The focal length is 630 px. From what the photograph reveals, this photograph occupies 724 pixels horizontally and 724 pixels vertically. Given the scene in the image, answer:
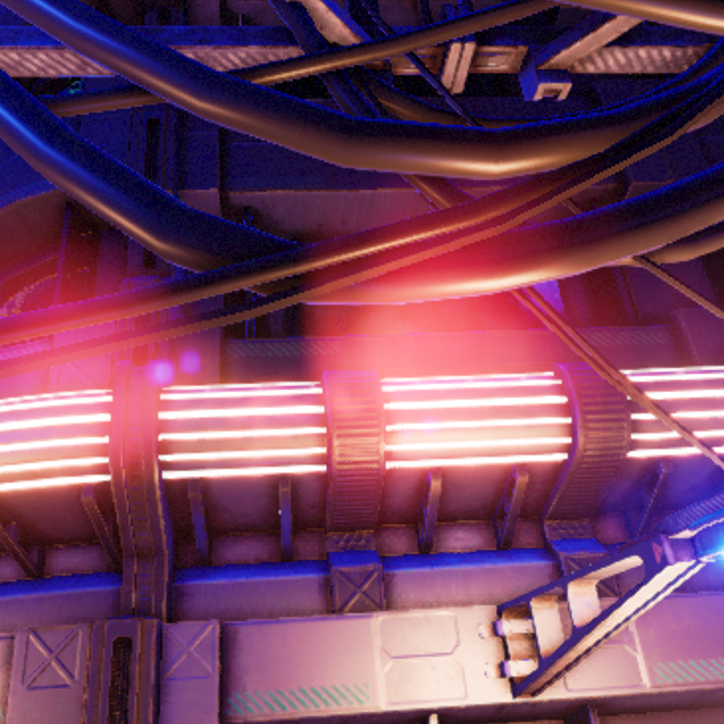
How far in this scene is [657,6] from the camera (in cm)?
221

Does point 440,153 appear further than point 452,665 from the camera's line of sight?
No

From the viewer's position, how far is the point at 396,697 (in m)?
4.28

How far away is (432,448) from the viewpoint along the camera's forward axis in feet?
15.5

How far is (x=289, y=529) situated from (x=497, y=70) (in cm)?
352

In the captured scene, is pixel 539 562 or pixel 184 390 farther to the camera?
pixel 539 562

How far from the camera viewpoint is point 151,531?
447 cm

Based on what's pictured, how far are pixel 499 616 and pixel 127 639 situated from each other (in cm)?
262

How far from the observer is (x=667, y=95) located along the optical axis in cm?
290

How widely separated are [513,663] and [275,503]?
81.2 inches

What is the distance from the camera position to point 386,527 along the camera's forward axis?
5308 mm

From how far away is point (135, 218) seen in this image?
81.1 inches

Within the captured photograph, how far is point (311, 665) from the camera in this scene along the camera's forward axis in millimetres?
4306

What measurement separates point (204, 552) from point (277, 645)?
0.96 metres

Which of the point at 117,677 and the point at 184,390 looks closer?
the point at 117,677

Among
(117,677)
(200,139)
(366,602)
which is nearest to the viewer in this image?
(117,677)

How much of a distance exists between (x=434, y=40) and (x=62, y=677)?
428 centimetres

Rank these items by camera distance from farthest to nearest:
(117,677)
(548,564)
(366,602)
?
(548,564) → (366,602) → (117,677)

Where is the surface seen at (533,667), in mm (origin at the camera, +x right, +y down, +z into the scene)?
(1167, 2129, 4338)

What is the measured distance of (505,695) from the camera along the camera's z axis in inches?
172

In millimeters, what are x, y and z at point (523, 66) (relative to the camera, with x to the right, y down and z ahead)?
(999, -1850, 4247)

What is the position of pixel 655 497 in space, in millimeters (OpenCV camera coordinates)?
(2323, 1110, 5192)

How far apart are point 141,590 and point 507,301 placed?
182 inches
